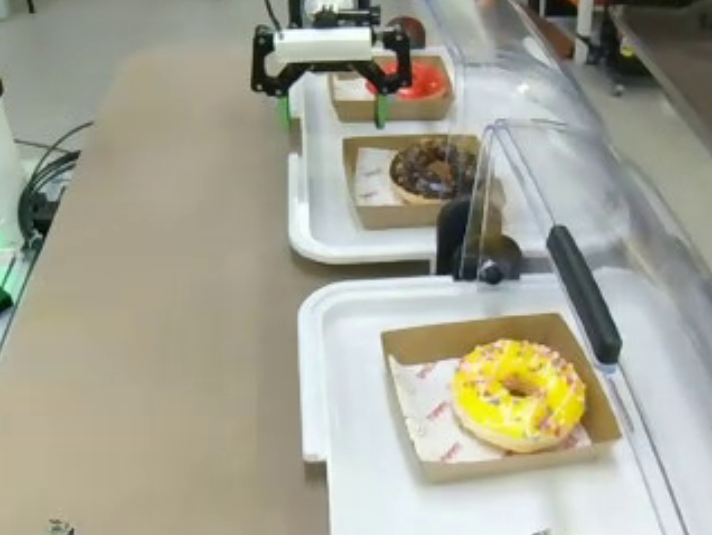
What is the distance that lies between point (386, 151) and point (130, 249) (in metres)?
0.292

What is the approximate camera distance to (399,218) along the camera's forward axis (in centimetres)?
74.5

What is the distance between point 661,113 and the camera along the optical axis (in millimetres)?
2898

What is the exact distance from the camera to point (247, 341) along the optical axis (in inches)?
25.34

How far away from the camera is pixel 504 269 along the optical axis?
0.635 meters

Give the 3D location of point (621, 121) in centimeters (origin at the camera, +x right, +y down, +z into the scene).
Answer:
(96.9, -53.4, 282.6)

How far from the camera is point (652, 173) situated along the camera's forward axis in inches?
100.42

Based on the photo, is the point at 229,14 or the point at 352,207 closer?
the point at 352,207

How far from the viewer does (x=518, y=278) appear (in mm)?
658

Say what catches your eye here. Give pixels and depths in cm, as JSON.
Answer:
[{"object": "yellow donut", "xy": [516, 392], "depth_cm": 55.5}]

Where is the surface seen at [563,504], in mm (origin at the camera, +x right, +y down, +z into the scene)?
(138, 152, 505)

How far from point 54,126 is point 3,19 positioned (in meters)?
1.421

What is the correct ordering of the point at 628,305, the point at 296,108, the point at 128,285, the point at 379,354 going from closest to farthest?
the point at 628,305 < the point at 379,354 < the point at 128,285 < the point at 296,108

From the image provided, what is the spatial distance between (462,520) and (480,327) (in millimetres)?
160

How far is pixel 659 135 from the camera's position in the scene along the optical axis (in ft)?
9.073

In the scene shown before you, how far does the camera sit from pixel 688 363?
1.230ft

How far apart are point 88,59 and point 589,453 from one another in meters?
3.081

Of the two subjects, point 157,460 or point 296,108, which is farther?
point 296,108
